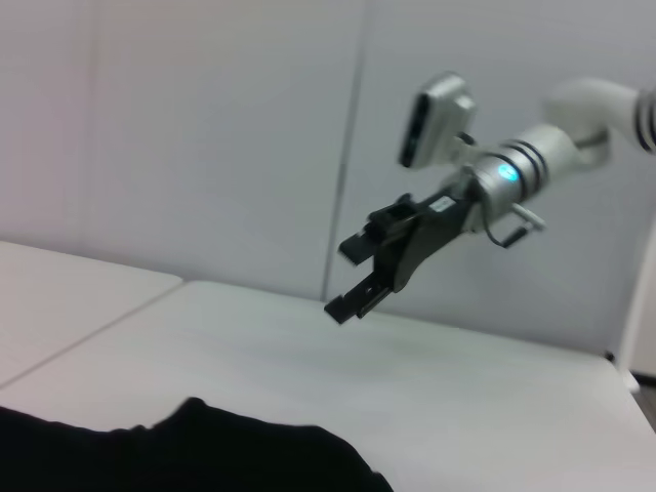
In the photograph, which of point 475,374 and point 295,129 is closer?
point 475,374

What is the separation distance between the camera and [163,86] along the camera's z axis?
2.788 feet

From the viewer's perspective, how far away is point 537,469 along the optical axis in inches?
20.06

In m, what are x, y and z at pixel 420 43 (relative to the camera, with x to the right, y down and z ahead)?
(0.122, -0.252, 0.769)

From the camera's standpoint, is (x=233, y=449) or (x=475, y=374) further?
(x=475, y=374)

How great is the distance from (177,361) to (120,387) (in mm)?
76

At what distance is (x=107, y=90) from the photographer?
867mm

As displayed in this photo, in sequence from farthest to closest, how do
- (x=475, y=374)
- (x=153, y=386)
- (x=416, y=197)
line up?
(x=416, y=197)
(x=475, y=374)
(x=153, y=386)

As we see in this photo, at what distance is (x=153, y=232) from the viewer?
2.944 ft

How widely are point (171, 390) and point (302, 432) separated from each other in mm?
142

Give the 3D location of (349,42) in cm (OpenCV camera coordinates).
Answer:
(3.5, -26.0, 78.7)

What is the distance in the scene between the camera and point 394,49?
0.777 m

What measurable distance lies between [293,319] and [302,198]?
16.9 cm

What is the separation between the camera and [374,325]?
0.795 m

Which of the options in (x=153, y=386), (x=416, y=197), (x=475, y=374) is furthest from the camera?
(x=416, y=197)

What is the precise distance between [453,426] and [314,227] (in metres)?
0.365

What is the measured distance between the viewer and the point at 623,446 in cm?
56.4

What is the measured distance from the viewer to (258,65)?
817mm

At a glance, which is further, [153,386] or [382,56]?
[382,56]

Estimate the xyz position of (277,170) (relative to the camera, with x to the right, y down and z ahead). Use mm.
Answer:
(-59, -107, 842)

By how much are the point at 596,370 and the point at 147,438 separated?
526 millimetres

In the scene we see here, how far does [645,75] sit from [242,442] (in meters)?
0.606

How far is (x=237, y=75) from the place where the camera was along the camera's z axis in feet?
2.709
